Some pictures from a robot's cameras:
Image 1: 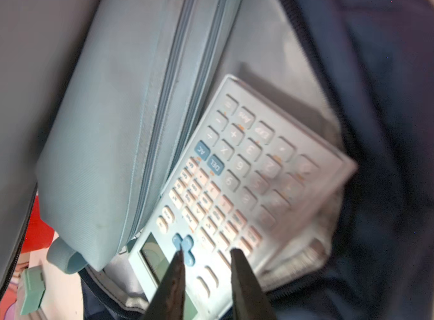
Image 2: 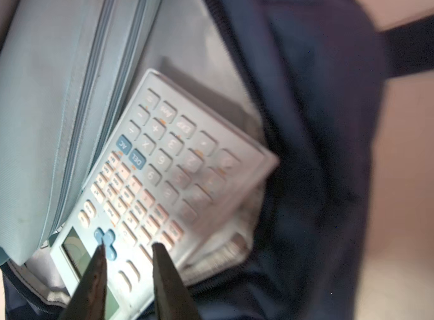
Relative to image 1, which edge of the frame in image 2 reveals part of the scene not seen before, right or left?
right
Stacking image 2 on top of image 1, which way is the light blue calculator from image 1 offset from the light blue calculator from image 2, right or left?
right
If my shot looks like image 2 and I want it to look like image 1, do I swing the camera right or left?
left
